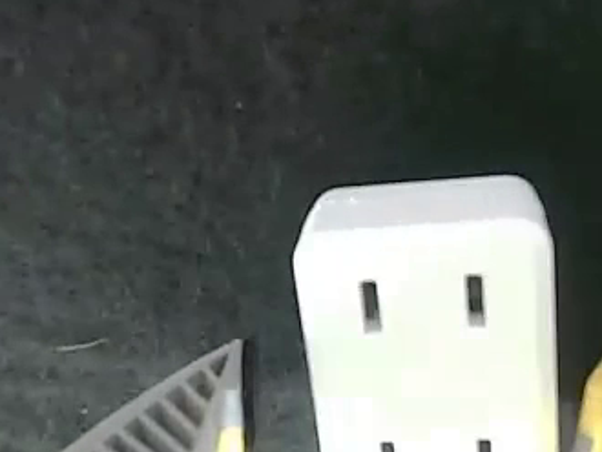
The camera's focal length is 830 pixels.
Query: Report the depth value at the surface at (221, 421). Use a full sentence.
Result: Relative to the camera, the surface at (221, 421) sits at a depth of 0.110 m.
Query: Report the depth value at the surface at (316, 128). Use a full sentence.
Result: Relative to the camera, the surface at (316, 128) sits at a depth of 0.117 m.
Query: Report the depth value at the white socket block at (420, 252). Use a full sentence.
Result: Relative to the camera, the white socket block at (420, 252) sits at a depth of 0.094 m.
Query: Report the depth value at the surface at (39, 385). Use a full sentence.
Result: Relative to the camera, the surface at (39, 385) sits at a depth of 0.140 m.
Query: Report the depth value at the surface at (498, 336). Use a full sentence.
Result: Relative to the camera, the surface at (498, 336) sits at a depth of 0.097 m.
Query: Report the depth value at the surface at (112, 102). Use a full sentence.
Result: Relative to the camera, the surface at (112, 102) sits at a depth of 0.121 m.
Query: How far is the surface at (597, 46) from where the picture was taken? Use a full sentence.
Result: The distance from the camera to the surface at (597, 46) is 0.107 m.
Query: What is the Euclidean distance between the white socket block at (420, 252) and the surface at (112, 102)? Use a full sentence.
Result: The direct distance between the white socket block at (420, 252) and the surface at (112, 102) works out to 0.053 m.
